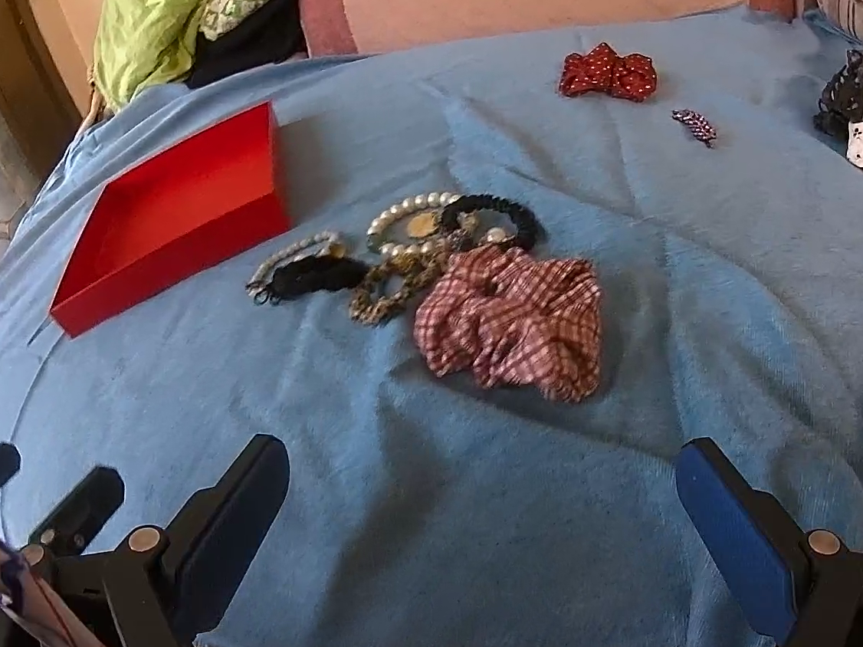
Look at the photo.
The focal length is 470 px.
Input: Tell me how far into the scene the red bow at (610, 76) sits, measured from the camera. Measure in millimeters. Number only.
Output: 370
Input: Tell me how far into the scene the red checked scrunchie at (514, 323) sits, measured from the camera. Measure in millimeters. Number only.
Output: 193
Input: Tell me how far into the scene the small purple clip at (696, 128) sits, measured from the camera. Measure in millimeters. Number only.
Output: 325
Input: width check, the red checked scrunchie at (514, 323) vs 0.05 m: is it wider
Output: Yes
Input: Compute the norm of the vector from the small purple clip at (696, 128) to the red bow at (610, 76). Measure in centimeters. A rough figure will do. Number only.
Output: 9
